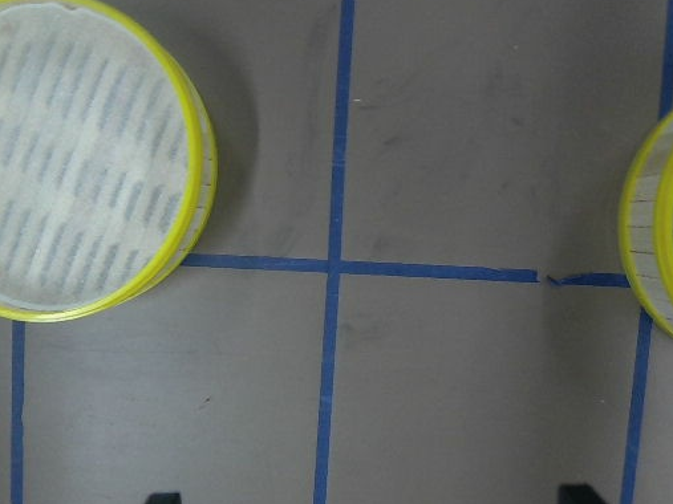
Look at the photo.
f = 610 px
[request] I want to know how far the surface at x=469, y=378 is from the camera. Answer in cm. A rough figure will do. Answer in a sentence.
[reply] Judging by eye, the surface at x=469, y=378 is 47cm from the camera.
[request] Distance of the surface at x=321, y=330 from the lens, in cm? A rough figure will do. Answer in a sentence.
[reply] Measured from the camera, the surface at x=321, y=330 is 47cm away.
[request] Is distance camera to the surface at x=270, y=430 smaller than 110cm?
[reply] yes
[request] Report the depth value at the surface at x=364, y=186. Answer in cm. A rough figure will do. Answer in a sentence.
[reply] In this image, the depth of the surface at x=364, y=186 is roughly 46cm.
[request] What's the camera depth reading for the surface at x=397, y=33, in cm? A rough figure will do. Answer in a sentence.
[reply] The surface at x=397, y=33 appears at a camera distance of 45cm.
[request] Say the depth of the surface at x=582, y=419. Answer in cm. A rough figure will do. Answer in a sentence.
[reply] The camera sees the surface at x=582, y=419 at a depth of 47cm.
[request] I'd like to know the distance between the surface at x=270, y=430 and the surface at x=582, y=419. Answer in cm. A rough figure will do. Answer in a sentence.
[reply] The actual distance between the surface at x=270, y=430 and the surface at x=582, y=419 is close to 24cm.
